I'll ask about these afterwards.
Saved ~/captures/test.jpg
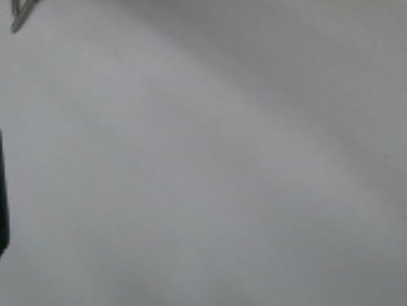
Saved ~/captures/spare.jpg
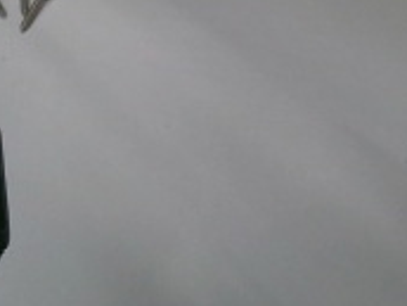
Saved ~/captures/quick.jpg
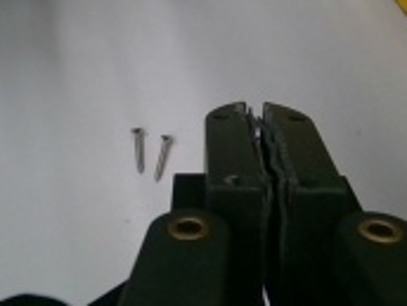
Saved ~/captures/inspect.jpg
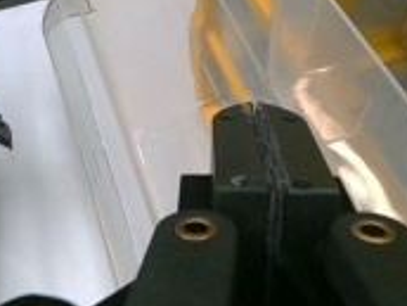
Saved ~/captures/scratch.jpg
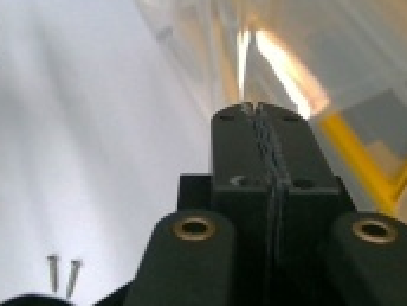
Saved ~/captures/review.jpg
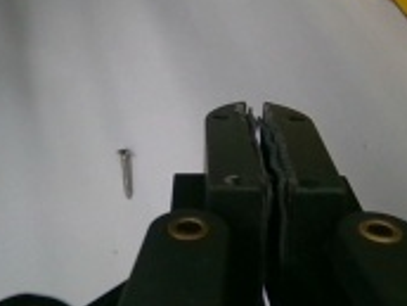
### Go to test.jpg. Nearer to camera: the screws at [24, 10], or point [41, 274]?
point [41, 274]

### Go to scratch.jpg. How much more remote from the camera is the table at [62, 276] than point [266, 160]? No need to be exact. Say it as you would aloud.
eleven inches

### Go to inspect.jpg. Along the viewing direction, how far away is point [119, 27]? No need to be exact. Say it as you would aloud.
six inches

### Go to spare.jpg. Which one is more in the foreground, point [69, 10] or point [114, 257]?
point [114, 257]

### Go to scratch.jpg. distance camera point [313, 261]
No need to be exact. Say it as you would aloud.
three inches

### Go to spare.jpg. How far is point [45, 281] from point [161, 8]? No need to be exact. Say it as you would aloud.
five inches

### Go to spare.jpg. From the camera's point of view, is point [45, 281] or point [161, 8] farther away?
point [161, 8]

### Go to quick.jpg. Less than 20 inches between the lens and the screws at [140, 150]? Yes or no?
yes

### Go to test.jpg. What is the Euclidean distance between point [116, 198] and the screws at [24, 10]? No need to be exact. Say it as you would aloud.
four inches

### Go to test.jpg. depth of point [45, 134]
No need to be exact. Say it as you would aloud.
eight inches

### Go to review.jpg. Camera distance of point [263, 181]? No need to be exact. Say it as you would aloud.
three inches

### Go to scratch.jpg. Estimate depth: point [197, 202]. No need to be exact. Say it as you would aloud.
four inches

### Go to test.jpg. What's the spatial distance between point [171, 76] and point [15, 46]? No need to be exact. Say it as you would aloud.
three inches

